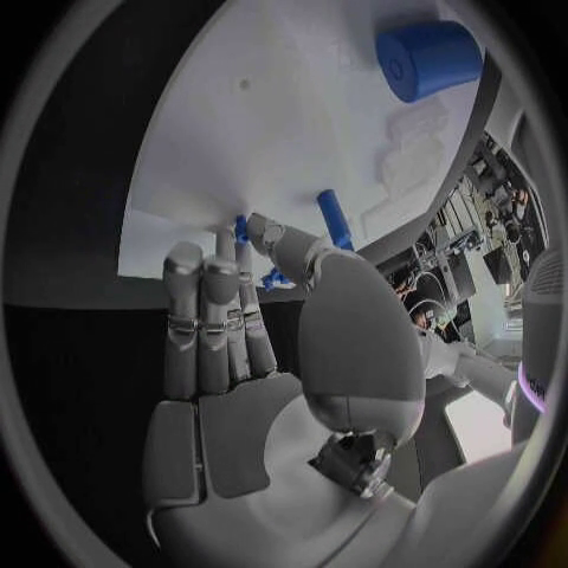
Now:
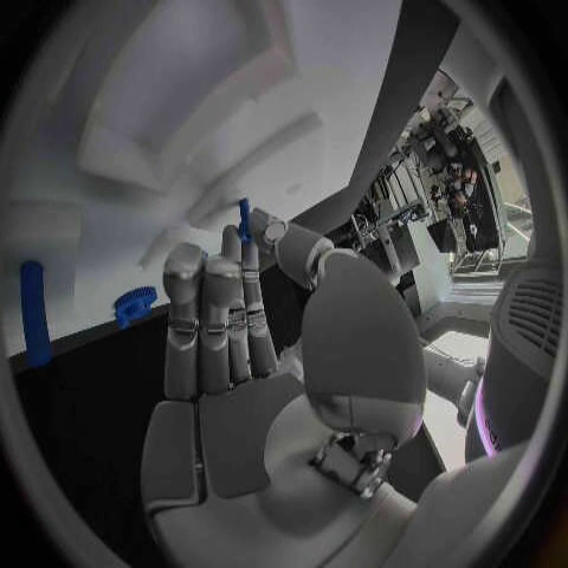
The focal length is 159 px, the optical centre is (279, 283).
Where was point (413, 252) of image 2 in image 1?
[470, 281]
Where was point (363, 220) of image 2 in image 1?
[421, 247]
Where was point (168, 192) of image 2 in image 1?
[368, 200]
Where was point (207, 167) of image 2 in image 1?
[387, 194]
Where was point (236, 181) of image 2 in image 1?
[391, 204]
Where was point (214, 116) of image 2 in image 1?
[402, 176]
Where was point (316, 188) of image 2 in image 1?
[411, 213]
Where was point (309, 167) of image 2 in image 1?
[414, 201]
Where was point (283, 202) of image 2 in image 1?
[394, 220]
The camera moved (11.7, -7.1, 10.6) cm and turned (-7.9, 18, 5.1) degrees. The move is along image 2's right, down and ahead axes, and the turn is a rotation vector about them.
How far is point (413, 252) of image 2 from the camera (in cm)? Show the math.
In image 1: (470, 281)
Lens distortion: too large to triangulate
Depth by eye ≈ 110.0 cm
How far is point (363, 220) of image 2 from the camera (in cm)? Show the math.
In image 1: (421, 247)
Lens distortion: too large to triangulate
Depth by eye ≈ 147.5 cm
